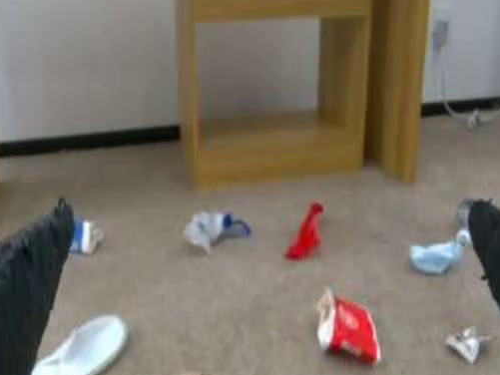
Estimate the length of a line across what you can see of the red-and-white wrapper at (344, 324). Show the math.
Actual span ≈ 10.7 cm
Opposite edges: (319, 317), (376, 334)
Span in the image = √((376 - 319)² + (334 - 317)²) = 59 px
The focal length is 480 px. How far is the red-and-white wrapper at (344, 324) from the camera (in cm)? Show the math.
Distance = focal length · actual span / span in the image = 480 · 10.7 / 59 = 87.1 cm
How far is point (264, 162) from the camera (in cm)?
155.6
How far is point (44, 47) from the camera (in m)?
1.767
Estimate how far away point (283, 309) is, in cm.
98.4
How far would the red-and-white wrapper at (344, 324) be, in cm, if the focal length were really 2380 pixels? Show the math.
Distance = focal length · actual span / span in the image = 2380 · 10.7 / 59 = 431.6 cm
